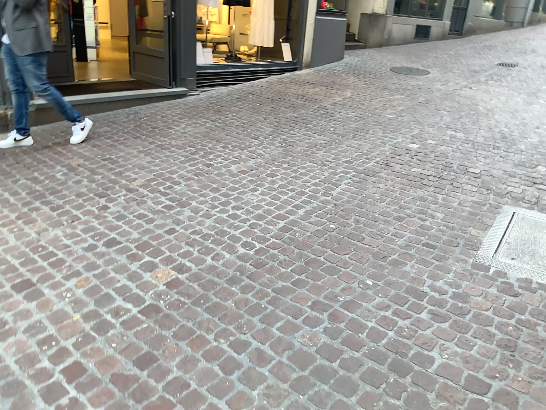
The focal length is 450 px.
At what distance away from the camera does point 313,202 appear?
3322 mm

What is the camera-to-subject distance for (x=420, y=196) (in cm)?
344

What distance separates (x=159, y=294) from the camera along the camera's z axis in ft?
7.51

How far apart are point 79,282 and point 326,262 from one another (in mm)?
1347

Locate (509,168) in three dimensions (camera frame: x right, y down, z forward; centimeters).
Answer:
(211, -32, 396)

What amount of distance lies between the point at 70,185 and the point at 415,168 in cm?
287

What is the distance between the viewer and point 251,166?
3.94m

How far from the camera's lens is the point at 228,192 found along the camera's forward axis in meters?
3.45

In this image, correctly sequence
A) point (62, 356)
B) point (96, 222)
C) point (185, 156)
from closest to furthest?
point (62, 356)
point (96, 222)
point (185, 156)

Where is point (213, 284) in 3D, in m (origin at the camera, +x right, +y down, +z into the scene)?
(-0.29, 0.41, 2.38)

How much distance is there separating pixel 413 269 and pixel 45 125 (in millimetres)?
4053

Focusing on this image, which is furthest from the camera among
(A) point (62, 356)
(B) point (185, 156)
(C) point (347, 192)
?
(B) point (185, 156)

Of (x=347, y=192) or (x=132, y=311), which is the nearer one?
(x=132, y=311)

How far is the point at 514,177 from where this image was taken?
12.5 feet

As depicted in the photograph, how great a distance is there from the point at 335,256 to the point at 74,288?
4.69ft

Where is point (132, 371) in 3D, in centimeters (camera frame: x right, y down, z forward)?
(-55, 67, 183)

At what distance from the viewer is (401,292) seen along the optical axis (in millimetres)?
2320

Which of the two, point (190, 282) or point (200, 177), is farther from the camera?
point (200, 177)

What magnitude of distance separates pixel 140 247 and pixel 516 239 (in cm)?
234

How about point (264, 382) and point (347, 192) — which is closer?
point (264, 382)

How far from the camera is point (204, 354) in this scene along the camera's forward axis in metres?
1.92

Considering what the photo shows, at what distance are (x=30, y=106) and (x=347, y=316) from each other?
364cm

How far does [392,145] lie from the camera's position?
454 cm
